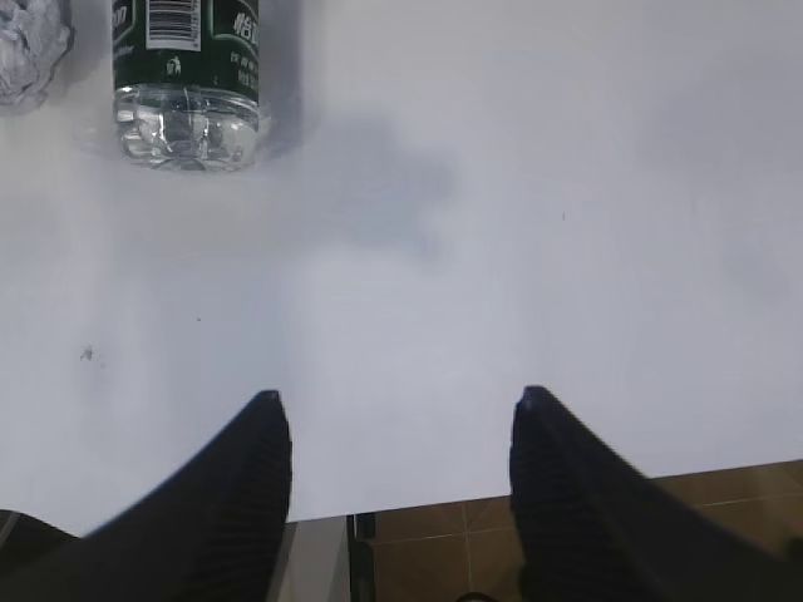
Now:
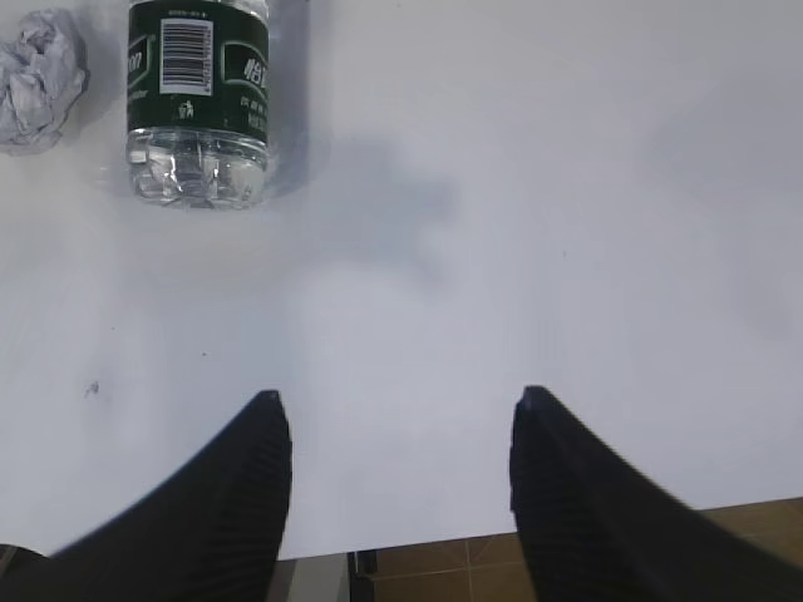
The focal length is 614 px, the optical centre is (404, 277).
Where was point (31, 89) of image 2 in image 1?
[14, 46]
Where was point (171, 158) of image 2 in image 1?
[159, 117]
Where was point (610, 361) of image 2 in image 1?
[609, 326]
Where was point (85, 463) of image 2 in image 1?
[81, 429]
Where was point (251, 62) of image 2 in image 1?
[241, 16]
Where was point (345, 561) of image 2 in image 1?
[344, 523]
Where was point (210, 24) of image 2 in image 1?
out of view
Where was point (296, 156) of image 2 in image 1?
[289, 116]
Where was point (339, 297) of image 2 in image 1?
[335, 262]
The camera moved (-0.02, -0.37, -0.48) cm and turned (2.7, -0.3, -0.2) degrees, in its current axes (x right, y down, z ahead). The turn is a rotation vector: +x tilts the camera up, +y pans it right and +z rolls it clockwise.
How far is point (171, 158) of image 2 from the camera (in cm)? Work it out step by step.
In image 1: (159, 117)
Lens distortion: small
Without the rotation = (159, 117) rotated by (-2.7, 0.3, 0.2) degrees = (166, 147)
Parallax in y = 147 - 158 = -11 px
Pixels from centre = 147 - 277 = -130 px
Depth = (focal length * move down - pixels from centre * move ahead) / parallax = (614 * (-0.37) - (-130) * (-0.48)) / (-11) = (-227.18 - 62.4) / (-11) = -289.58 / (-11) = 26.3 cm
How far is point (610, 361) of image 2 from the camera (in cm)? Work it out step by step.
In image 1: (609, 326)
Lens distortion: small
Without the rotation = (609, 326) rotated by (-2.7, 0.3, 0.2) degrees = (613, 356)
Parallax in y = 356 - 361 = -5 px, too small to triangulate
Estimated depth: about 32.4 cm
